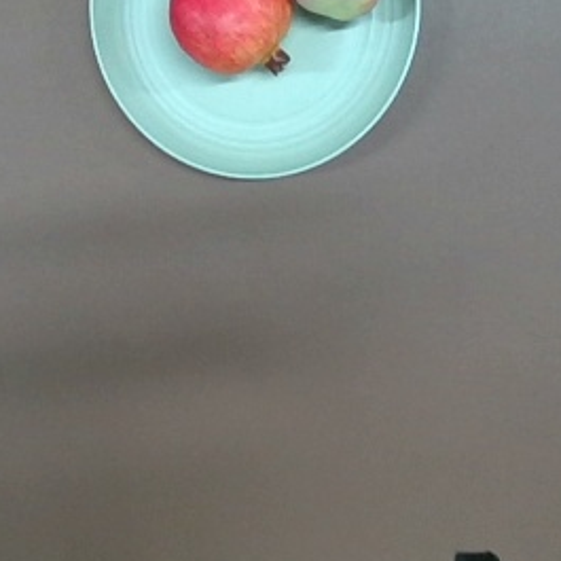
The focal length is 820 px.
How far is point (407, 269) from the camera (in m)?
0.61
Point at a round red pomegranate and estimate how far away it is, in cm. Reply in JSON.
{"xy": [227, 3], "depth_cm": 50.8}
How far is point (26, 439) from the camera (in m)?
0.68
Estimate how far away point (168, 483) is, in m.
0.68
